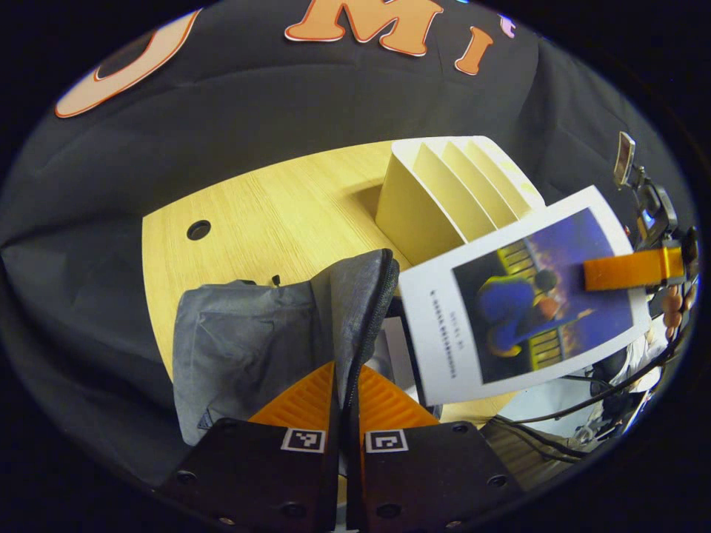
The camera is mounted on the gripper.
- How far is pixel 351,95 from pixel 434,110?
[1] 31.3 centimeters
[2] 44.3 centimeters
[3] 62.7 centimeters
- 1
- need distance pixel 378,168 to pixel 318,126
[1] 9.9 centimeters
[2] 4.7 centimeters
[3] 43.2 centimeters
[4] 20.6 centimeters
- 4
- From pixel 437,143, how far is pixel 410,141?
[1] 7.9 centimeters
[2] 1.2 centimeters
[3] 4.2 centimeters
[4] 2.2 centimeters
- 1
